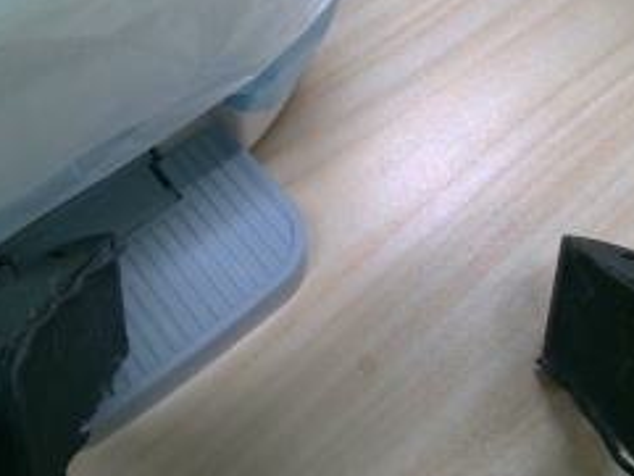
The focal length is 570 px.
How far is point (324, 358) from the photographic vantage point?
12.2cm

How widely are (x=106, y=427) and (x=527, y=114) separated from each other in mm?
124

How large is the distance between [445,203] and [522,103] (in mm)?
36

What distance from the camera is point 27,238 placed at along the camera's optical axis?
0.11m

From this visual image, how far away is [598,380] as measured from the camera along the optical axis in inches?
3.41

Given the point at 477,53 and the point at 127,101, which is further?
the point at 477,53

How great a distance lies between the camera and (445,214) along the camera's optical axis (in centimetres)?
13.6

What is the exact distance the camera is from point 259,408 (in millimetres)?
118

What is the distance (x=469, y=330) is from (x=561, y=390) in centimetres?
2.1

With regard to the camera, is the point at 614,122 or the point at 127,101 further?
the point at 614,122

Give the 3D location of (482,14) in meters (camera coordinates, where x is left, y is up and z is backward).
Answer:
(-0.046, 0.063, -0.164)

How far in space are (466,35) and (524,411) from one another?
0.10 m

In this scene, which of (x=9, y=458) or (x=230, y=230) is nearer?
(x=9, y=458)

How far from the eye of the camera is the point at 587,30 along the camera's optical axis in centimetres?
15.8

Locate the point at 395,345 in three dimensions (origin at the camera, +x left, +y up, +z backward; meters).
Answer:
(-0.017, -0.023, -0.123)

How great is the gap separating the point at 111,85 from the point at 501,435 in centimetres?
9.6

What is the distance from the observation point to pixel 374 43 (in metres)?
0.16

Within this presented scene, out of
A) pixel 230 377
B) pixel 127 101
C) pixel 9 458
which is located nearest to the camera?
pixel 9 458

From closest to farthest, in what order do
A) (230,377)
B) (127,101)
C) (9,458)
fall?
(9,458) < (127,101) < (230,377)

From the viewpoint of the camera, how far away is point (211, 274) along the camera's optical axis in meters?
0.12

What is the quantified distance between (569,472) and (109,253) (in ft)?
0.31

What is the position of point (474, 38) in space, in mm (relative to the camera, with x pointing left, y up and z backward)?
(-43, 55, -160)

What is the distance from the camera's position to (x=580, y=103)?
0.485 ft
